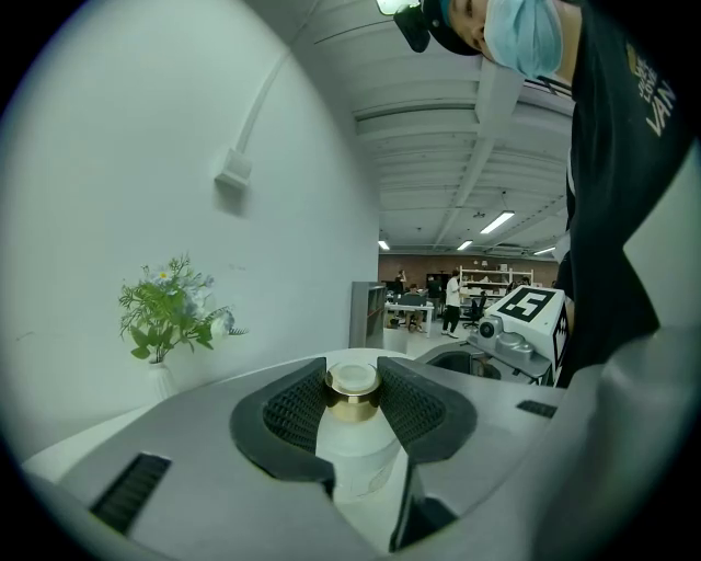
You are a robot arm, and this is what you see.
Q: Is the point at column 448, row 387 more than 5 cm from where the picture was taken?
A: yes
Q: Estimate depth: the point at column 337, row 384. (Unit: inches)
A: approx. 3.9 in
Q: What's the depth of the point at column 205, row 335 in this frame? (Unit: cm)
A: approx. 27.0 cm
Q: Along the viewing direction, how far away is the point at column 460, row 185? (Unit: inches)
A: approx. 98.3 in
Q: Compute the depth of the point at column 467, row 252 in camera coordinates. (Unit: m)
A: approx. 4.997 m
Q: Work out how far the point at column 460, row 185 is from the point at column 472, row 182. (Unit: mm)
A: approx. 477 mm
